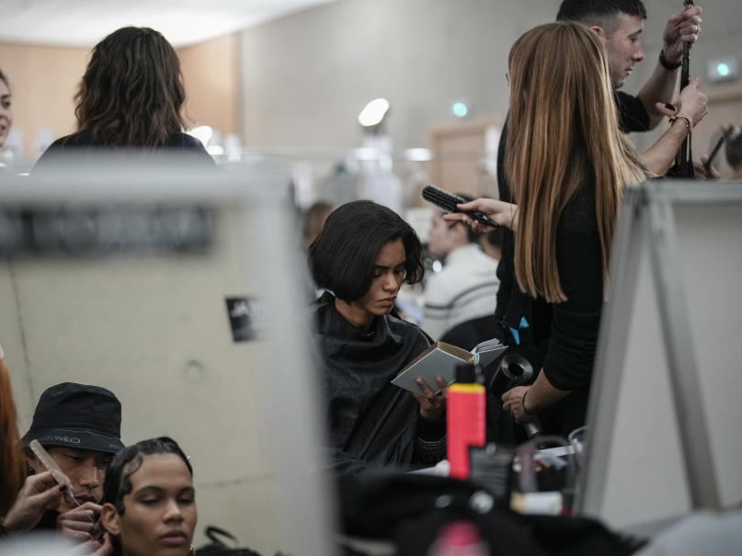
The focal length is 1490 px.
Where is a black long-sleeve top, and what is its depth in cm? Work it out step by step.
Location: (567, 316)
Opposite edges: (504, 129), (567, 432)
Size in the image = sqrt((567 - 504)^2 + (432 - 129)^2) = 309 px
Actual size ≈ 60.7 cm
Depth = focal length * actual size / size in the image = 1490 * 60.7 / 309 = 292.7 cm
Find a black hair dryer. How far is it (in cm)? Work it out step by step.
Location: (513, 379)
Opposite edges: (506, 354), (531, 436)
Size in the image = sqrt((531 - 506)^2 + (436 - 354)^2) = 86 px
Actual size ≈ 18.4 cm
Depth = focal length * actual size / size in the image = 1490 * 18.4 / 86 = 318.8 cm
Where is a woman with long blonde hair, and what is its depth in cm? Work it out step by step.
Location: (558, 212)
Opposite edges: (550, 430), (566, 22)
Size in the image = sqrt((566 - 550)^2 + (430 - 22)^2) = 408 px
Actual size ≈ 80.6 cm
Depth = focal length * actual size / size in the image = 1490 * 80.6 / 408 = 294.3 cm
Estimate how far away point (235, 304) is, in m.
2.190
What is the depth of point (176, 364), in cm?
221.1
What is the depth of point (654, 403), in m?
2.373
